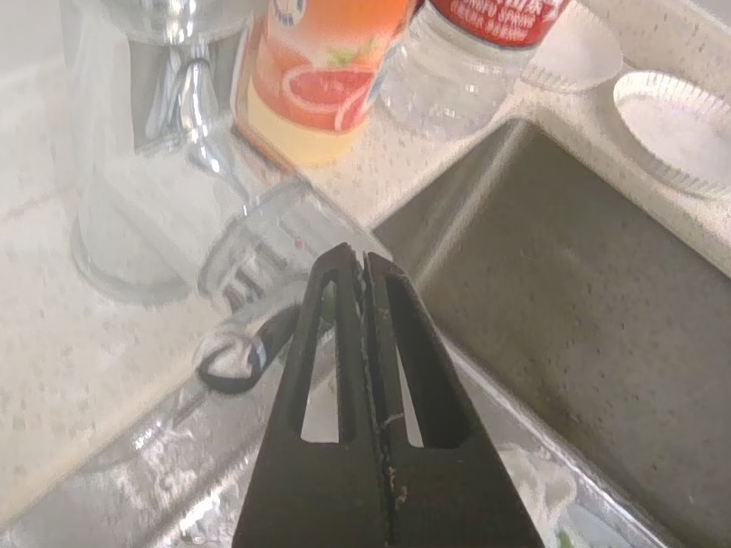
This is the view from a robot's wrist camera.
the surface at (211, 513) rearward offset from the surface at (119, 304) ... 7 inches
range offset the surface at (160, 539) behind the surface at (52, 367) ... 7 inches
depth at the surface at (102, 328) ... 7 inches
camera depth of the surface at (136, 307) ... 8 inches
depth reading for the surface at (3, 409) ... 6 inches
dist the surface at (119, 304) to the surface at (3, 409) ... 2 inches
